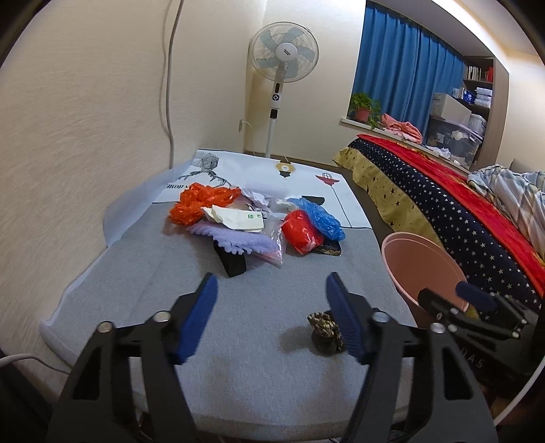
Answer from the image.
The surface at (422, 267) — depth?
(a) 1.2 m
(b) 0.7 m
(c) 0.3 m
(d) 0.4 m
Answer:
d
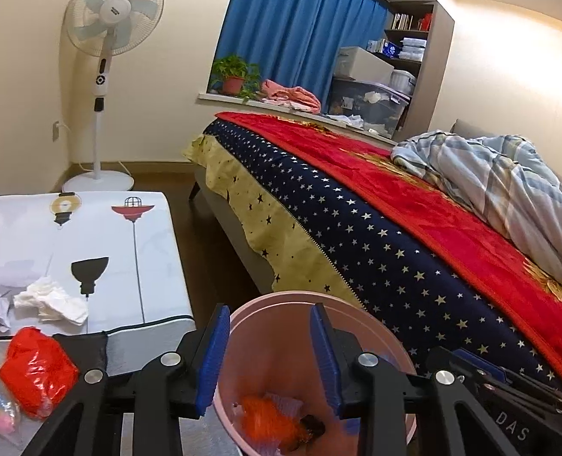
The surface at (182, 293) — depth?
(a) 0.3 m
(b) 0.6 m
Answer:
a
